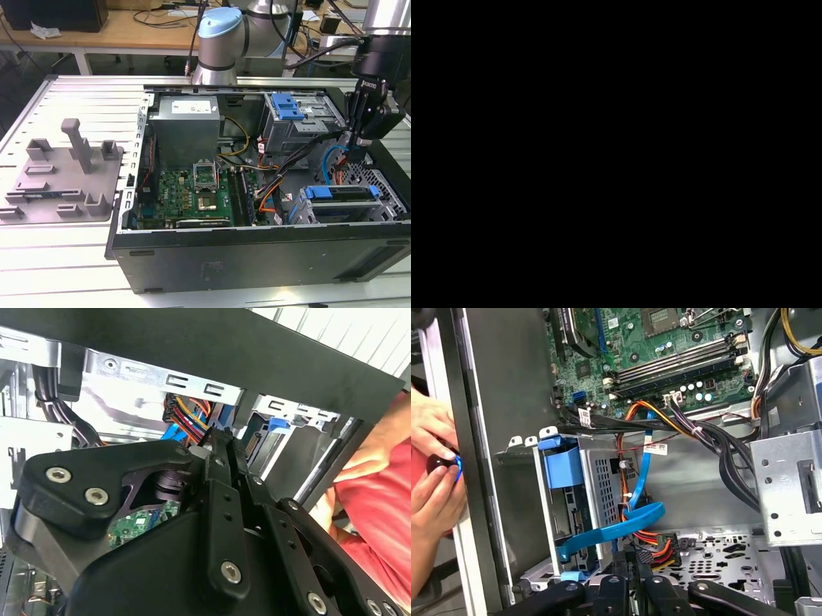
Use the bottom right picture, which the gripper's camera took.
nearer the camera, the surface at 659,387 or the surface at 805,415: the surface at 805,415
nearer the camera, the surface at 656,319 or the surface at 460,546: the surface at 656,319
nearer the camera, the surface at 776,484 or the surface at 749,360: the surface at 776,484
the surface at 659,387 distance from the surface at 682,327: 7.5 centimeters
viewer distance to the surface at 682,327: 29.2 centimeters
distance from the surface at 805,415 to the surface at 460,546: 55.7 centimeters
